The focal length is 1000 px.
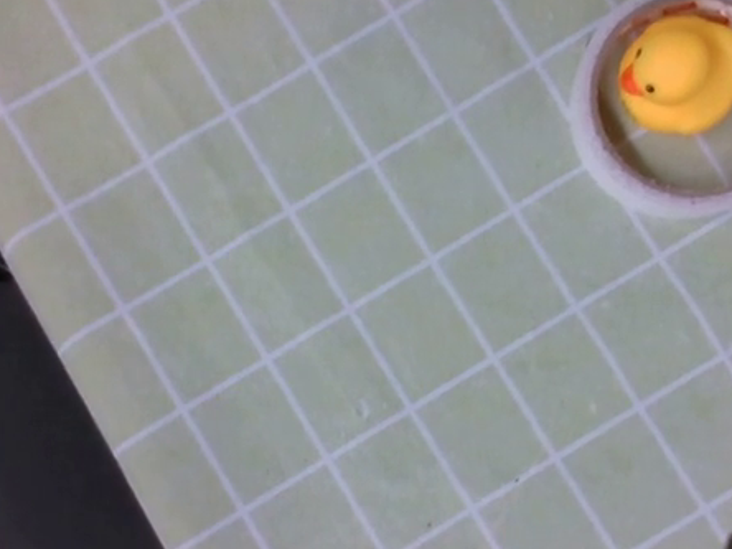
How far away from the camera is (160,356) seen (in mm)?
417

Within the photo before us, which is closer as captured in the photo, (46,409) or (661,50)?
(661,50)

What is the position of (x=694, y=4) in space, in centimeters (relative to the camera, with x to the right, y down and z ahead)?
(13.6, -11.1, 42.0)

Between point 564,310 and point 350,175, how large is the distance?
10.7 centimetres

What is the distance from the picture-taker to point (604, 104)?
42.3 centimetres

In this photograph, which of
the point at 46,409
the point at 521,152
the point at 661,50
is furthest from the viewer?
the point at 46,409

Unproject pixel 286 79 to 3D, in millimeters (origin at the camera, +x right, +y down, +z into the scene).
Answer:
(-34, -82, 433)

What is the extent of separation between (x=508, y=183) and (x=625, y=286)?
65mm

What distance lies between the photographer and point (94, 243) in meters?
0.424

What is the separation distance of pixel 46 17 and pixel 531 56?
0.206 metres

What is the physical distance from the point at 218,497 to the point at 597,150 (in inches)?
8.26

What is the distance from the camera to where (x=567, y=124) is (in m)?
0.429

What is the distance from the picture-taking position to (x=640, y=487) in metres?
0.405

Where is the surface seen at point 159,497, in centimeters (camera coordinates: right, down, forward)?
(-8.5, 9.1, 40.9)

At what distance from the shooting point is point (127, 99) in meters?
0.432

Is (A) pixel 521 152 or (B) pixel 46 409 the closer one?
(A) pixel 521 152

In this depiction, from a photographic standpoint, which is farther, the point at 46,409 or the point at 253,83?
the point at 46,409

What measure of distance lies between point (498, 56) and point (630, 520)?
20.3 cm

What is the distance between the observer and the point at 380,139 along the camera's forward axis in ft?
1.407

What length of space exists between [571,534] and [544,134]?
0.168 m

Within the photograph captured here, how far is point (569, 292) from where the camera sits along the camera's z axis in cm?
41.8

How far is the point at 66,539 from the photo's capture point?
62.9 cm

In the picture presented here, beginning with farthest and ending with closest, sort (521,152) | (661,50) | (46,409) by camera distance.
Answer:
(46,409) → (521,152) → (661,50)
